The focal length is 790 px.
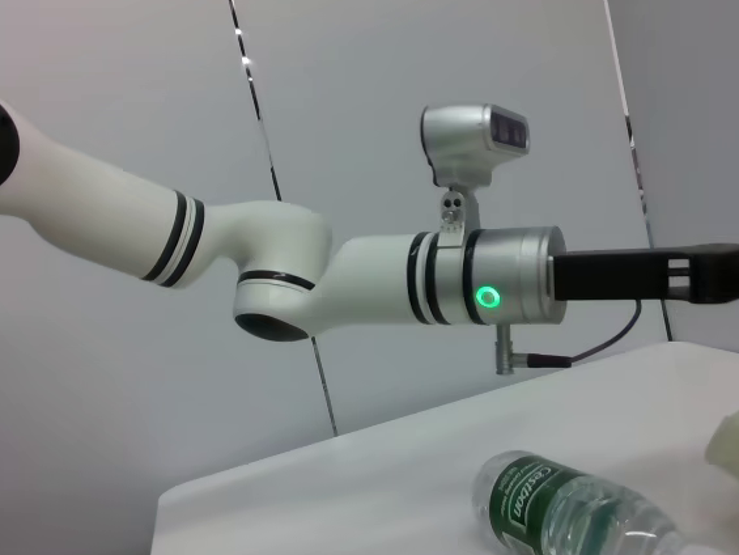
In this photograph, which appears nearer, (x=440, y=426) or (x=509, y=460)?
(x=509, y=460)

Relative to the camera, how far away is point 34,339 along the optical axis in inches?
32.16

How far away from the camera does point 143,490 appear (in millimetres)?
846

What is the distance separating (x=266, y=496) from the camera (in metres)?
0.720

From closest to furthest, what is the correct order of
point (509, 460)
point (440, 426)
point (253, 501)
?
point (509, 460)
point (253, 501)
point (440, 426)

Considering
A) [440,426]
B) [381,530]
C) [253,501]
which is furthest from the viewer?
[440,426]

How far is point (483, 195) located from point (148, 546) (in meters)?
0.525

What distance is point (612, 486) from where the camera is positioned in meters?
0.444

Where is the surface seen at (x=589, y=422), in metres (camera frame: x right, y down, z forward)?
(0.201, 0.132, 0.723)

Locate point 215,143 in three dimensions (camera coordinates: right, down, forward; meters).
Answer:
(-0.162, -0.141, 0.836)

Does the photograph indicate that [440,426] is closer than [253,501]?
No

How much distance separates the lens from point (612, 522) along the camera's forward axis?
41.3cm

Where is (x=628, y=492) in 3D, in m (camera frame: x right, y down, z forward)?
(0.141, 0.117, 0.431)

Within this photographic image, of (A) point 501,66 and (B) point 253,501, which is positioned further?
(A) point 501,66

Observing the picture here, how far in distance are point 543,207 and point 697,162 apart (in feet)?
0.555

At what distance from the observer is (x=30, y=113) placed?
0.800m

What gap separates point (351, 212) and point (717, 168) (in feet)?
1.238

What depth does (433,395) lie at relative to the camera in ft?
2.960

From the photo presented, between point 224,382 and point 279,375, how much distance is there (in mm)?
59

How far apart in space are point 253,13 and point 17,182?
0.431 meters

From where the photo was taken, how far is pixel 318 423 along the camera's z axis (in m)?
0.878

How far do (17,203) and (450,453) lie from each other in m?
0.427

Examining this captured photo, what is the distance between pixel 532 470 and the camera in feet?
1.574
